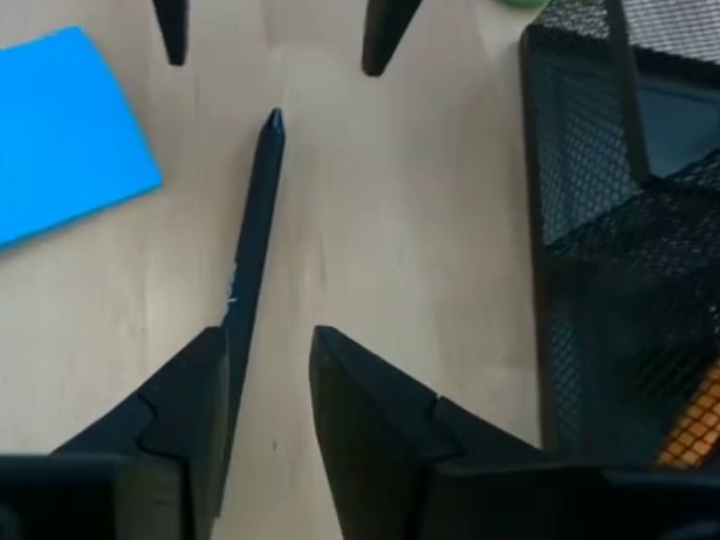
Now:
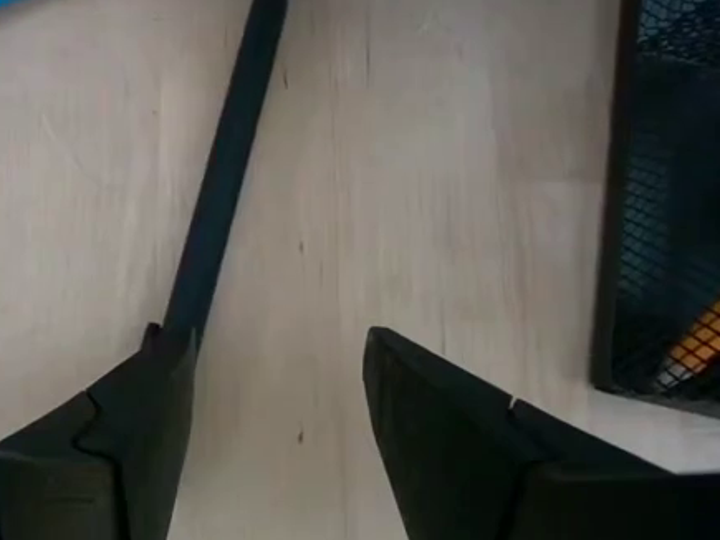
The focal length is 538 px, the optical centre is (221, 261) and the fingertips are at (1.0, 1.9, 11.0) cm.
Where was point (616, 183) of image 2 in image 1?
[546, 361]
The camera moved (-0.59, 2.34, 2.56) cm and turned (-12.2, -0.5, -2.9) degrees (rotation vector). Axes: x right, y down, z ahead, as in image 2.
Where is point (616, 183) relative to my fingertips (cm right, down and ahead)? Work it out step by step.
Same point in image 1: (546, 361)
Lens distortion: small
With the camera's turn undone = (546, 361) rotated by (12.2, 0.5, 2.9) degrees = (543, 262)
Disparity in y = 262 - 183 = 79 px
Pixels from centre = 262 - 261 = 1 px
Depth = (focal length * move down - pixels from centre * move ahead) / disparity = (538 * 2.34 - 1 * 2.56) / 79 = (1258.92 - 2.56) / 79 = 1256.36 / 79 = 15.9 cm
Right of the camera = (x - centre x) * depth / focal length = (616 - 221) * 15.9 / 538 = 11.7 cm
Down from the camera = (y - centre y) * depth / focal length = (183 - 261) * 15.9 / 538 = -2.3 cm
Offset = (right, down, depth) - fingertips = (11.7, -2.3, 15.9) - (1.0, 1.9, 11.0) = (10.7, -4.2, 4.9) cm
Between the fingers? no
